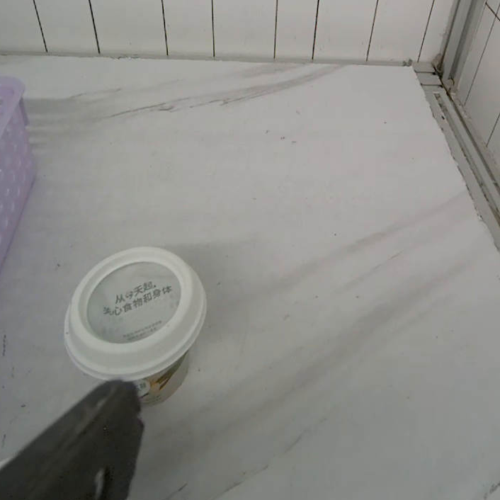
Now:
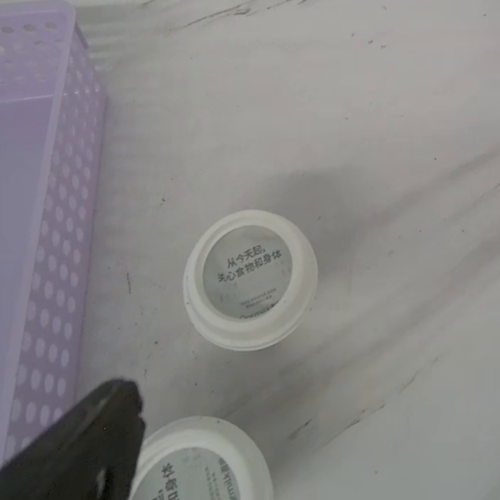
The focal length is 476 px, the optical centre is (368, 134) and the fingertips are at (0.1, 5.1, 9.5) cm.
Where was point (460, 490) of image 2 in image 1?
out of view
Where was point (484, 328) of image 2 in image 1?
[375, 386]
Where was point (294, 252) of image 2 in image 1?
[184, 287]
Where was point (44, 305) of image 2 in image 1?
out of view
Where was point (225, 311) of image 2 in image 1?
[106, 339]
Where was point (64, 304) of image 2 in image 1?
out of view
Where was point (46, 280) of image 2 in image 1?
out of view
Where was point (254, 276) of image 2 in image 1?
[141, 310]
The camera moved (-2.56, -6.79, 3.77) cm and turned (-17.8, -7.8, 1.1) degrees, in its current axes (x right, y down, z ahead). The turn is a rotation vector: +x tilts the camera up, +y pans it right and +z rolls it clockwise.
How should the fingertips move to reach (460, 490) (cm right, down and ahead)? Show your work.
In image 1: out of view, so can't triangulate
Estimated depth ≈ 27.8 cm
Right of the camera ≈ 5.4 cm
Down from the camera ≈ 19.4 cm
From the fingertips = (right, down, depth) - fingertips = (5.4, 19.4, 27.8) - (0.1, 5.1, 9.5) = (5.3, 14.3, 18.3) cm
Would closing now pinch that exact spot? no
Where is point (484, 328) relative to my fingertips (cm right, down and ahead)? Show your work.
In image 1: (375, 386)
Lens distortion: small
Corrected for the turn = (375, 386) rotated by (17.8, 7.8, -1.1) degrees = (440, 220)
Disparity in y = 220 - 328 = -108 px
Pixels from centre = 220 - 134 = 86 px
Depth = (focal length * move down - pixels from centre * move ahead) / disparity = (476 * (-6.79) - 86 * 3.77) / (-108) = (-3232.04 - 324.22) / (-108) = -3556.26 / (-108) = 32.9 cm
Right of the camera ≈ 8.1 cm
Down from the camera ≈ 12.5 cm
From the fingertips = (right, down, depth) - fingertips = (8.1, 12.5, 32.9) - (0.1, 5.1, 9.5) = (8.0, 7.4, 23.4) cm
Would closing now pinch that exact spot? no
